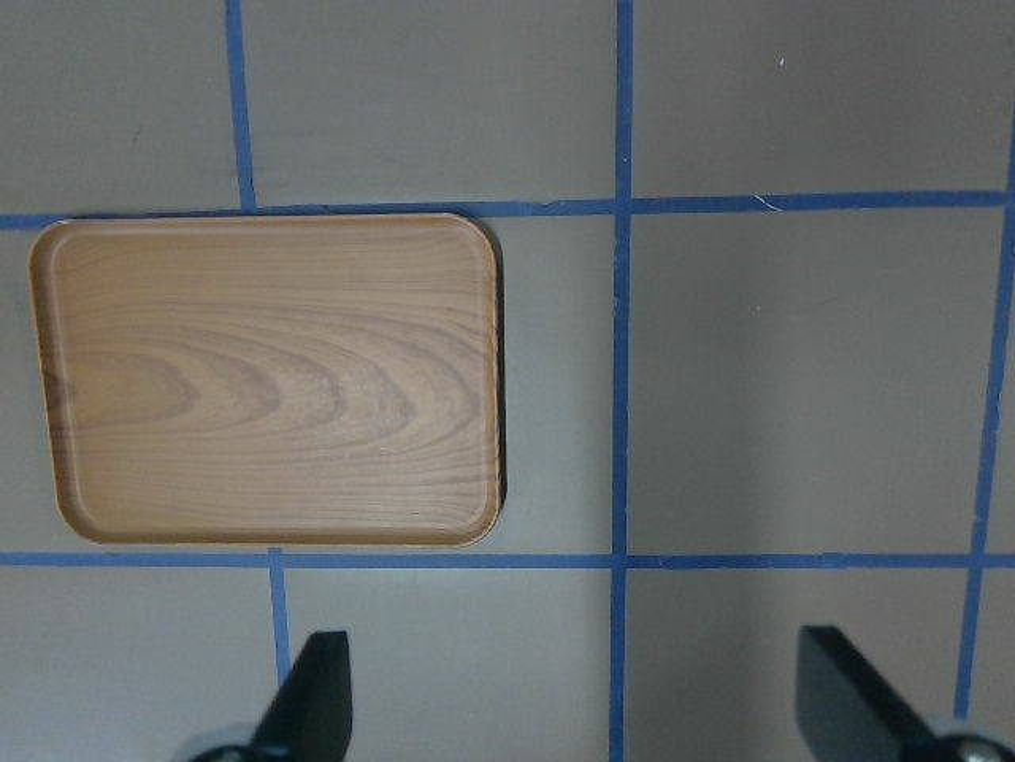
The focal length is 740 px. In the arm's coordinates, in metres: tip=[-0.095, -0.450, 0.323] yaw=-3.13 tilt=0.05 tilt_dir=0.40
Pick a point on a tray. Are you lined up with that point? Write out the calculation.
Tray: pixel (271, 383)
Going straight down, the gripper lands at: (555, 403)
Error right in the image ≈ -0.193 m
Error up in the image ≈ 0.016 m
Image right, in the arm's axes = (cos(yaw), sin(yaw)) = (cos(-3.13), sin(-3.13)) = (-1.000, -0.012)
Image up, in the arm's axes = (-sin(yaw), cos(yaw)) = (0.012, -1.000)
Move = error right × image right + error up × image up = -0.193 × (-1.000, -0.012) + 0.016 × (0.012, -1.000) = (0.193, -0.014) m
New position = tip + move = (-0.095, -0.450) + (0.193, -0.014) = (0.098, -0.464) m
Distance to move = √(0.193² + (-0.014)²) = 0.194 m
Lined up (within 0.02 m)? 0.194 ≥ 0.02, so no
